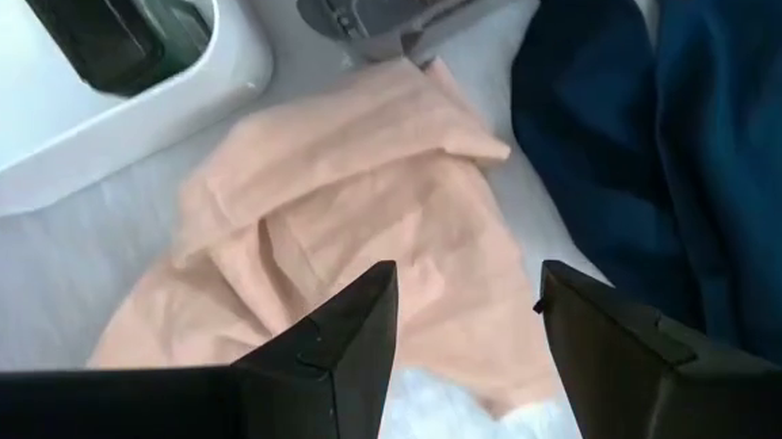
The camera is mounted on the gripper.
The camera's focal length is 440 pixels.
Question: How far is the navy cloth at column 687, row 140 displaced sideways from the gripper fingers, in centimeters? Return JSON. Count right as positive.
Answer: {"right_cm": 12.0}

Question: Could you estimate how far the pink cloth at column 338, row 186 is from the fingertips of the gripper, in centimeters? Return JSON.
Answer: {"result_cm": 12.5}

Question: What's the forward offset of the navy cloth at column 687, row 140 from the fingertips along the tool axis, in centimeters? Return JSON.
Answer: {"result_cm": 12.5}

